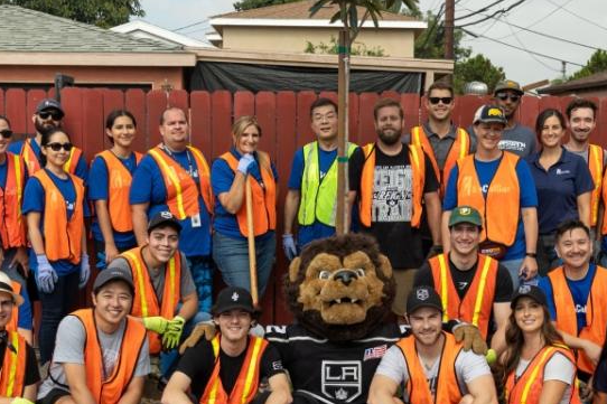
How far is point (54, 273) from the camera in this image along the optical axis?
5789 millimetres

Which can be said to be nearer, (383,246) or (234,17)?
(383,246)

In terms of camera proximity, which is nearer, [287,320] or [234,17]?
[287,320]

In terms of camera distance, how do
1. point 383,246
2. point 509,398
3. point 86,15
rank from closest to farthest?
1. point 509,398
2. point 383,246
3. point 86,15

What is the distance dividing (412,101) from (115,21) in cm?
2738

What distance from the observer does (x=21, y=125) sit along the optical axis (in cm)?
700

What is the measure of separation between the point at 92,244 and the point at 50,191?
764 mm

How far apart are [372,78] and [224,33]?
51.1 ft

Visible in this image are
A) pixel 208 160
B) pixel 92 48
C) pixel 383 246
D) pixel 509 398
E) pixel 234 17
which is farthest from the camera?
pixel 234 17

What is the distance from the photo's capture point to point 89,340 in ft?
15.1

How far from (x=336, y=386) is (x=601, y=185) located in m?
2.46

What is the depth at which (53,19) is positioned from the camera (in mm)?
11959

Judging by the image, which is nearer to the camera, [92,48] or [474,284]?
[474,284]

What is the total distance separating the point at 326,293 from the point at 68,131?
10.5 feet

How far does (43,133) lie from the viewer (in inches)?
240

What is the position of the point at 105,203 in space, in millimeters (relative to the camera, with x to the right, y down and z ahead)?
(-1345, 9, 5962)

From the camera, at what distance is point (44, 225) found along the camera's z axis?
19.1 ft

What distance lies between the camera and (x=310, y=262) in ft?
16.4

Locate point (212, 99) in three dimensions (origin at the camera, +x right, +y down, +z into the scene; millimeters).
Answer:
(-725, -818, 6967)

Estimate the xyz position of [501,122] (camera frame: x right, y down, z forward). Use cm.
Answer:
(126, -50, 553)

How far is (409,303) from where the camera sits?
458 cm

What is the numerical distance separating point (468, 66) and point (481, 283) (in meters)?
34.7

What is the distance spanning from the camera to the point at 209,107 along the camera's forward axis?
22.9 feet
